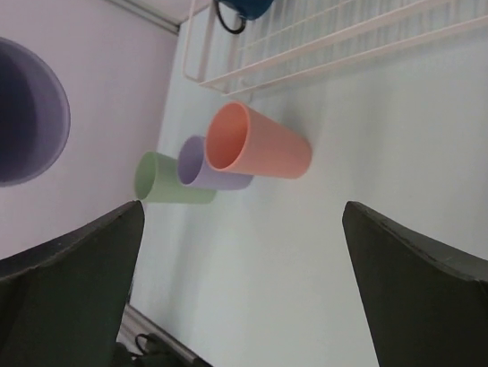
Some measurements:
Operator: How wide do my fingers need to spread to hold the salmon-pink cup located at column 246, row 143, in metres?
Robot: 0.072 m
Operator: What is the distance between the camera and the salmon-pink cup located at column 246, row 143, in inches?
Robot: 15.4 in
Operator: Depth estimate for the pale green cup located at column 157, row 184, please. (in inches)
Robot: 21.5 in
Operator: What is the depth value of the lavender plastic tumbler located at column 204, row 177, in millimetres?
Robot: 496 mm
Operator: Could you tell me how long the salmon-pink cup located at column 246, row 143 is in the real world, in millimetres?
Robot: 137 mm
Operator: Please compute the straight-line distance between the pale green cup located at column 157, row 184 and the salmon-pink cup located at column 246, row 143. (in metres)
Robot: 0.215 m
